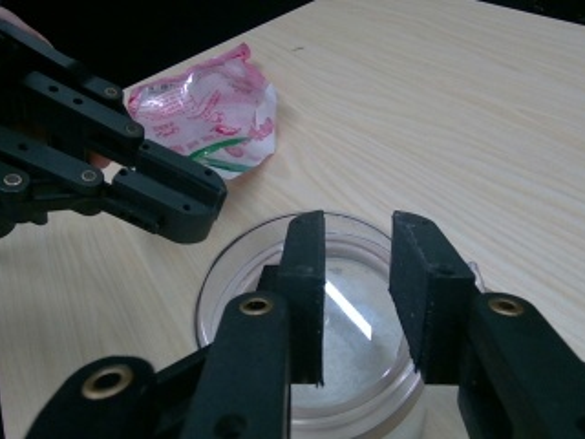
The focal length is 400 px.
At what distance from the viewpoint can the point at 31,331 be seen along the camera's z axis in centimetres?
28.4

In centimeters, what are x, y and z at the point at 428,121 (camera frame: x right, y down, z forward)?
(12.1, -8.7, 34.3)

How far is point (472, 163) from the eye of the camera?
29.6 centimetres

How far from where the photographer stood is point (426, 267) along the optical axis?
0.08 m

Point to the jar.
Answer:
(229, 266)

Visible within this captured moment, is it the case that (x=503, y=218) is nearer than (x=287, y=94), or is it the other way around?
(x=503, y=218)

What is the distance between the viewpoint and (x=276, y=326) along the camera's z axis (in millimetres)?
65

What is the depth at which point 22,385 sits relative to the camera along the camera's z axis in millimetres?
257

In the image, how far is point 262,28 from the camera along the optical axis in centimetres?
55.4

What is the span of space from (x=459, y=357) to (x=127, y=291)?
0.26 m

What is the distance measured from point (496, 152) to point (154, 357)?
28.3cm

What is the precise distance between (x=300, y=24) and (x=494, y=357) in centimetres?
55.9

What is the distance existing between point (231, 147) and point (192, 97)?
0.09 metres

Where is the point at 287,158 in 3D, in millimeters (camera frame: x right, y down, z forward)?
(-3, -54, 349)

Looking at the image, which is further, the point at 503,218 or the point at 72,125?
the point at 503,218

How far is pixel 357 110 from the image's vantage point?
375 mm

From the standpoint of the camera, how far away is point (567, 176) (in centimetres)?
26.8

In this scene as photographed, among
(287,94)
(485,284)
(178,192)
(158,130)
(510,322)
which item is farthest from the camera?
(287,94)
